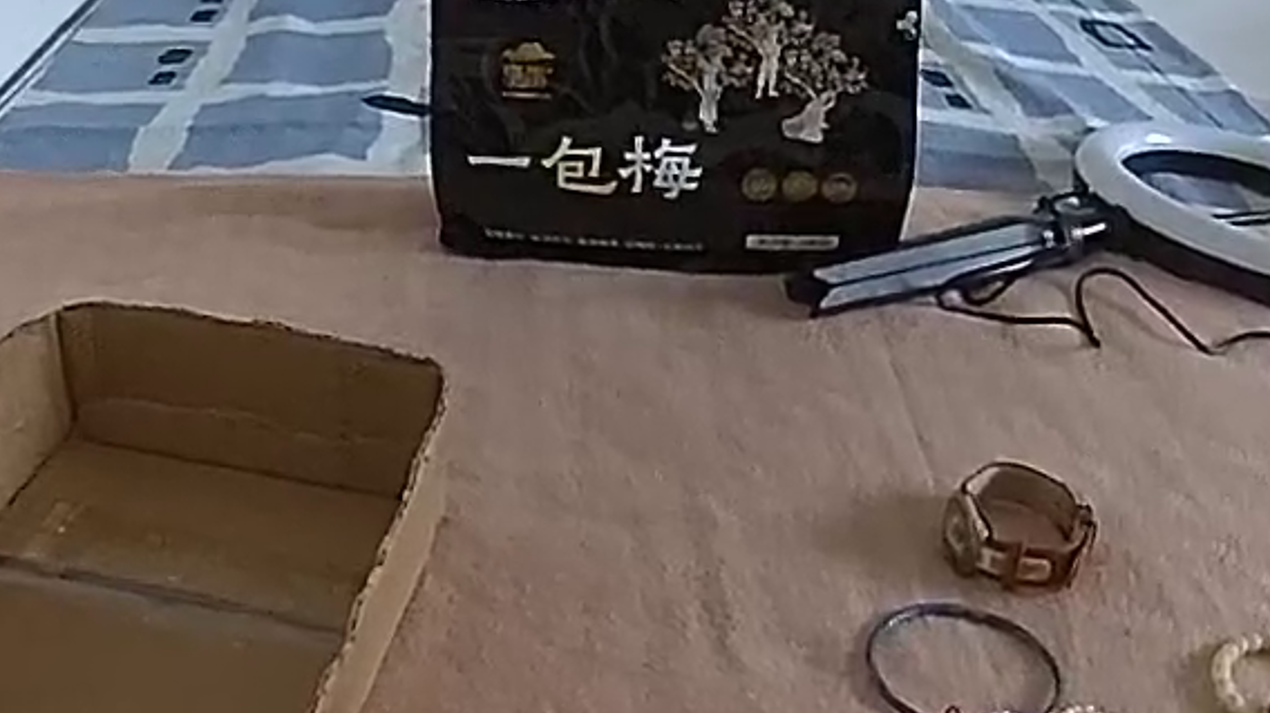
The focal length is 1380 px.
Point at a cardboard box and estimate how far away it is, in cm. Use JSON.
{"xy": [101, 606], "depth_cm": 45.6}
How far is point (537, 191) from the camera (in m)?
0.670
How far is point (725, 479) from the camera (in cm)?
53.9
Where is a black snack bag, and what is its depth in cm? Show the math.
Location: (636, 112)
Endpoints: (430, 101), (915, 126)
Apparent span = √((915 - 430)² + (126 - 101)²) = 486 px
True span ≈ 23.7 cm
Depth = focal length × true span / apparent span = 1380 × 23.7 / 486 = 67.3 cm
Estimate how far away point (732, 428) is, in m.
0.570
